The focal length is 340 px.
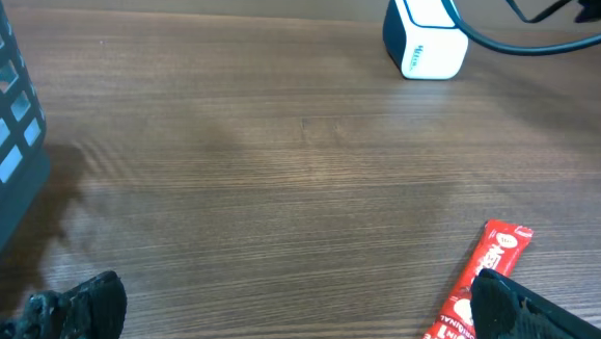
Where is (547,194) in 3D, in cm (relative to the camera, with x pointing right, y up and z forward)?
(24.4, -2.5, 32.9)

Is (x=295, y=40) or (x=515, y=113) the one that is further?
(x=295, y=40)

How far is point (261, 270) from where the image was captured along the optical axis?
243 millimetres

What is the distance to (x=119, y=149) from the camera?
0.315 metres

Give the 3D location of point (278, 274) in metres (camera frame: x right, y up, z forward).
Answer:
(-0.016, -0.075, 0.242)

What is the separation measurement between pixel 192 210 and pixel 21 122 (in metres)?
0.132

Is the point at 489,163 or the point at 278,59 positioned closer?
the point at 489,163

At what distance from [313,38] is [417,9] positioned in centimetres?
15.6

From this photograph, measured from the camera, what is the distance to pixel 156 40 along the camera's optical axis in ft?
1.552

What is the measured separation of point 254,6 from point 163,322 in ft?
1.657

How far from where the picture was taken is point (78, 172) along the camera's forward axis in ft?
0.951

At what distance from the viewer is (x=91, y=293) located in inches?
3.12

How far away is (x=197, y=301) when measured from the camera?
8.76 inches

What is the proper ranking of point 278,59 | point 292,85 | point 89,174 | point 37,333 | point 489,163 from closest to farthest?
point 37,333 < point 89,174 < point 489,163 < point 292,85 < point 278,59

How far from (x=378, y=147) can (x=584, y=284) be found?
20.5 cm

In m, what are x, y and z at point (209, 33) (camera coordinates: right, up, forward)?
(-0.136, 0.203, 0.503)

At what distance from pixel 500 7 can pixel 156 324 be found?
0.726m

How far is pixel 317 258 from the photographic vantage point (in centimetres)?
25.4

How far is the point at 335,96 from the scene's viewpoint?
416mm

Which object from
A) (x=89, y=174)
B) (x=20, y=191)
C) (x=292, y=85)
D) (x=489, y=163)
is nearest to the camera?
(x=20, y=191)

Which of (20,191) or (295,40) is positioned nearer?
(20,191)

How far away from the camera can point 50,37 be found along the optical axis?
0.451 meters
